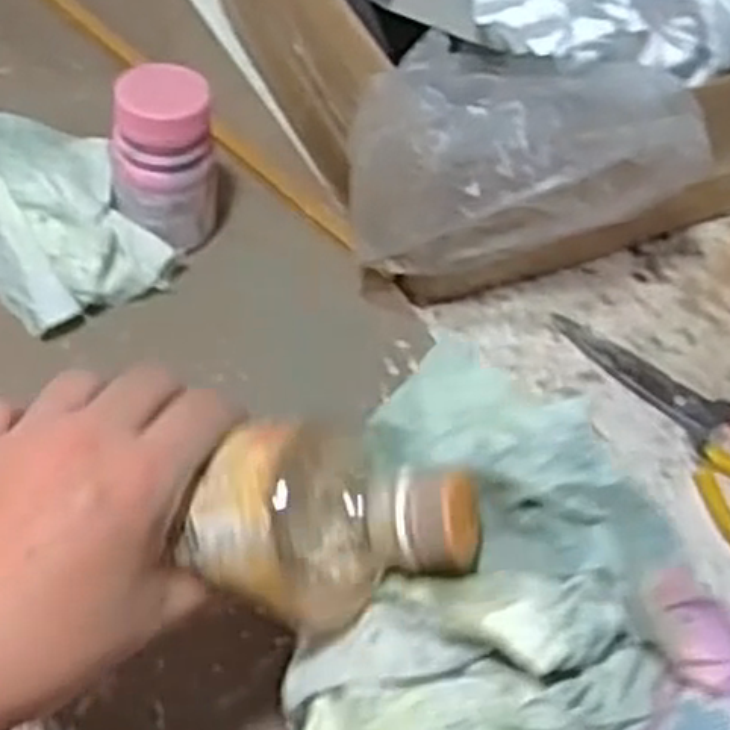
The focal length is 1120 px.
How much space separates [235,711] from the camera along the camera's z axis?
50.1 centimetres

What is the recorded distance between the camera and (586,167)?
1.762 ft

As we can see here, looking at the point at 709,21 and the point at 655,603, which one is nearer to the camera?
the point at 655,603

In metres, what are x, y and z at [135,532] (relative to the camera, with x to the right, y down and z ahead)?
(-0.068, 0.050, 0.330)

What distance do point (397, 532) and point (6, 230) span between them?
33.5 cm

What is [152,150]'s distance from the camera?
580 millimetres

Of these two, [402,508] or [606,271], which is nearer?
[402,508]

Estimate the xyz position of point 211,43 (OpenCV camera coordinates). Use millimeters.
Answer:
(-104, -219, 751)

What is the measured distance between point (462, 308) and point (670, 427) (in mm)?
133

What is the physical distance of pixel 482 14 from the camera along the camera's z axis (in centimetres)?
56.8

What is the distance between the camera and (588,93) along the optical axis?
56.8 centimetres

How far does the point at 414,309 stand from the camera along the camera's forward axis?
25.49 inches

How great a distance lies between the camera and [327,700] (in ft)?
1.258

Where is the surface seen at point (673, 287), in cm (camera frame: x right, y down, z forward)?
(18.5, -4.8, 69.7)

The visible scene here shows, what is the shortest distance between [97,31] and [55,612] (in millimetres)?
542

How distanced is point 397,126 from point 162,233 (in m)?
0.147

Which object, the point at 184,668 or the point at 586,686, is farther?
the point at 184,668

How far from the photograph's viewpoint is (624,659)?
1.213 feet

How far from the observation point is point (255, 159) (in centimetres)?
68.4

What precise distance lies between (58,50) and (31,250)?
214 millimetres

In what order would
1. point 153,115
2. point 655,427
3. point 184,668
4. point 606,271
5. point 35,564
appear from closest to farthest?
1. point 35,564
2. point 184,668
3. point 153,115
4. point 655,427
5. point 606,271

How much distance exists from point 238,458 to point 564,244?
0.344 m

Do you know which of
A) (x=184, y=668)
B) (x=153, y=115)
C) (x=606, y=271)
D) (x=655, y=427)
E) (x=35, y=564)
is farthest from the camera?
(x=606, y=271)
